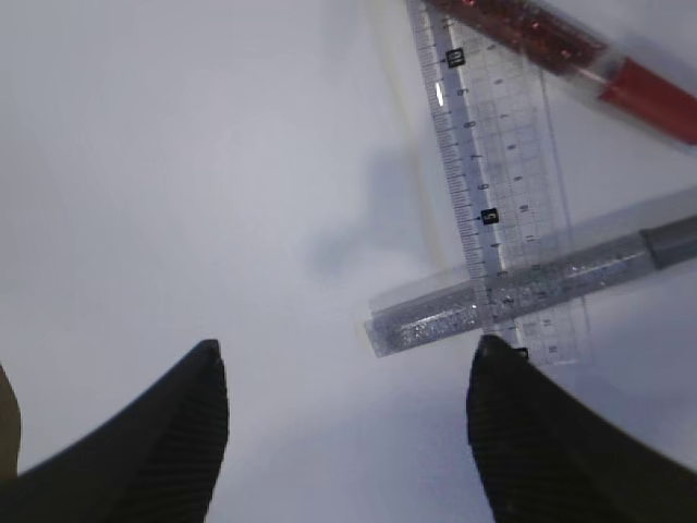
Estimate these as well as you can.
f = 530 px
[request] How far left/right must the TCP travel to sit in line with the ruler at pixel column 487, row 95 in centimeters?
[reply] right by 4.4
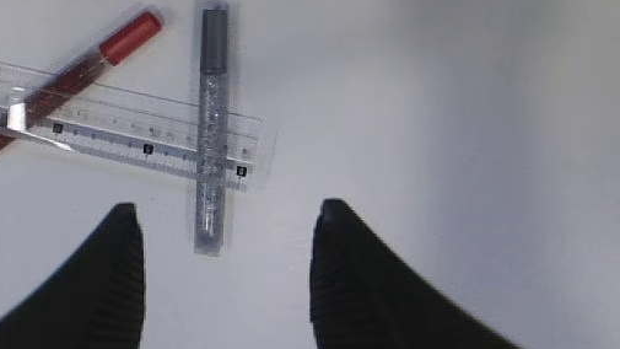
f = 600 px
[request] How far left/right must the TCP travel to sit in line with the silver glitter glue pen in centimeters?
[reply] left by 0.1
